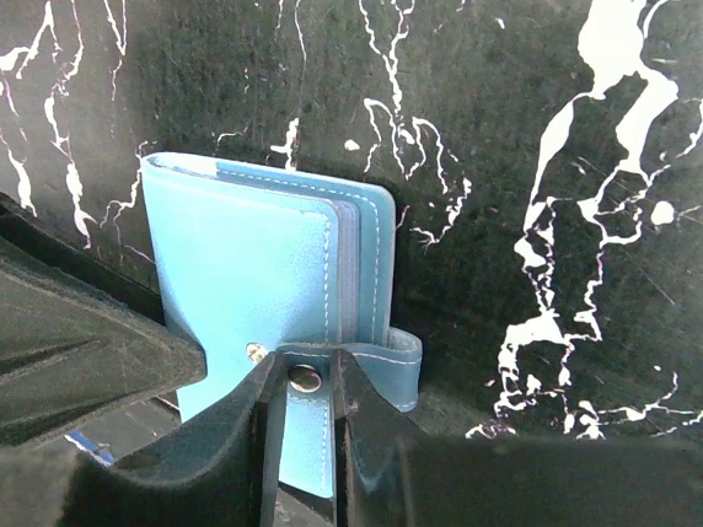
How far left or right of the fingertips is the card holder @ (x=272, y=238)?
left: 0.8 cm
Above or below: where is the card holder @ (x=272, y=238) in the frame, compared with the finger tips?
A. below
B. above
B
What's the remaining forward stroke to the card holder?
2.1 cm
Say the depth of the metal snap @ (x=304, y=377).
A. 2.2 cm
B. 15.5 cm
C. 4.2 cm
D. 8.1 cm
B
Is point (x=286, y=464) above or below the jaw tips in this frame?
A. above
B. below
B
